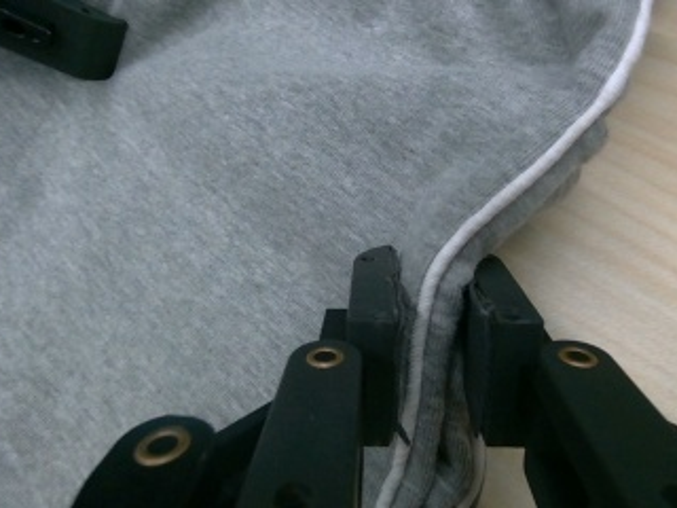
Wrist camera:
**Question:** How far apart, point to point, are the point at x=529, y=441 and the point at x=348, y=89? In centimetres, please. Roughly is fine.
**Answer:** 9 centimetres

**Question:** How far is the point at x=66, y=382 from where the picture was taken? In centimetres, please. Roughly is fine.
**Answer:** 10 centimetres

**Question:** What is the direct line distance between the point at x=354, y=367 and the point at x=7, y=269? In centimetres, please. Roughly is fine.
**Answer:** 10 centimetres

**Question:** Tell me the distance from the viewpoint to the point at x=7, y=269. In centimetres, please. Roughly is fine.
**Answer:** 12 centimetres

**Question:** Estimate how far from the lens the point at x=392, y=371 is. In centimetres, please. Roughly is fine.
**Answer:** 7 centimetres

